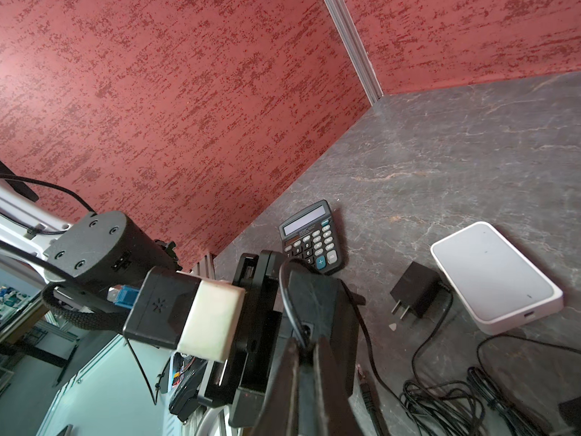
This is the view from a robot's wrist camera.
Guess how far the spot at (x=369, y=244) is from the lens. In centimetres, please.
39.5 centimetres
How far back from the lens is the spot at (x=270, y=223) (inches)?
25.8 inches
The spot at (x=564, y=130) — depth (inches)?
12.1 inches
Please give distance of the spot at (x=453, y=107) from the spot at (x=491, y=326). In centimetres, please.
44.4 centimetres
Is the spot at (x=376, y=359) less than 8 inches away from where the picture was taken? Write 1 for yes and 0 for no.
0
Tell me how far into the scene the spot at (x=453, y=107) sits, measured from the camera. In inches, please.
19.4 inches
